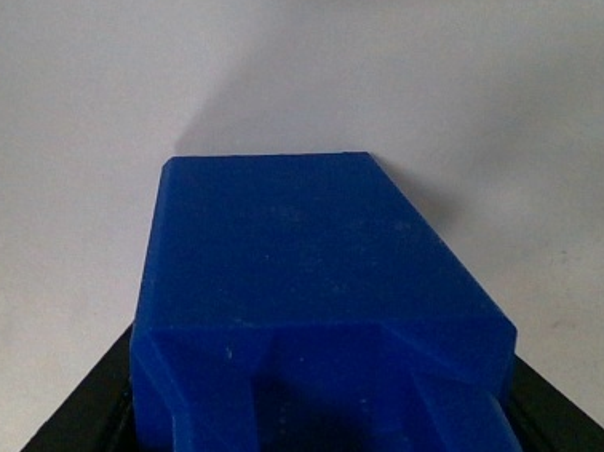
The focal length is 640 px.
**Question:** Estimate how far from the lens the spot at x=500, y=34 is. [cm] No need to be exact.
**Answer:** 14 cm

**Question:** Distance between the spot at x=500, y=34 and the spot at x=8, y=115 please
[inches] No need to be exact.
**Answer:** 4 in

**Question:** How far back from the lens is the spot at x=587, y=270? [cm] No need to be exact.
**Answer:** 17 cm

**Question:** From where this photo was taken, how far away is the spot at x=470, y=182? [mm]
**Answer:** 152 mm

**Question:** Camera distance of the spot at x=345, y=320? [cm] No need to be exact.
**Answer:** 7 cm

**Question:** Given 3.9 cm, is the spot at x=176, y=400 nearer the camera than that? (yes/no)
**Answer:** no

